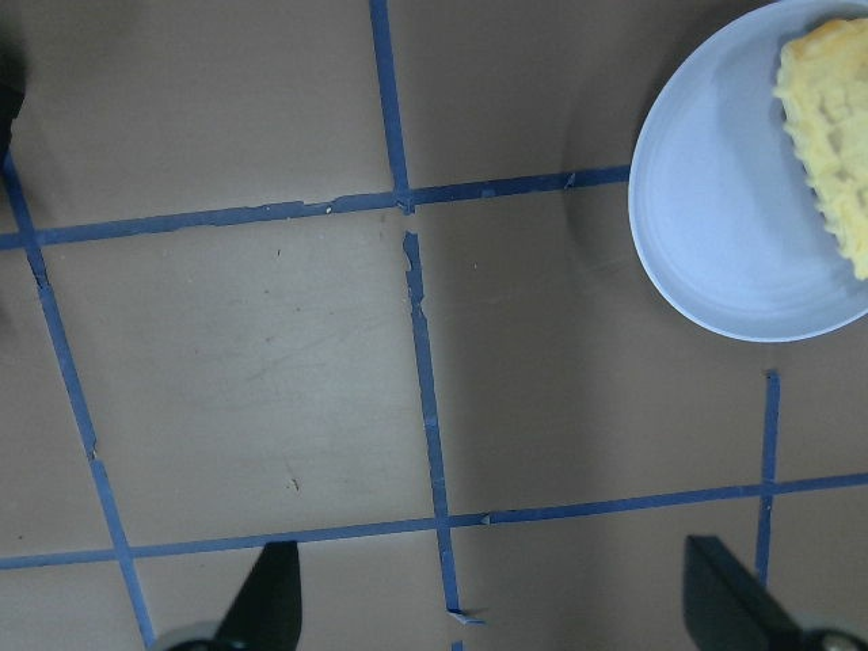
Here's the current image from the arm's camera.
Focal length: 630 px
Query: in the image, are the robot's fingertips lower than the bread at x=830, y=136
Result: Yes.
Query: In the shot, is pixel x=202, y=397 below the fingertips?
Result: No.
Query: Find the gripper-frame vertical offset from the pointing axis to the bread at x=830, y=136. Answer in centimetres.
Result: You'd move 14.4 cm up.
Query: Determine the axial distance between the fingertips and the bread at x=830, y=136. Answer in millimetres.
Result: The bread at x=830, y=136: 204 mm.
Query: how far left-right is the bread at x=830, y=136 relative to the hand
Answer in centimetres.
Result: Looks like 20.7 cm to the right.
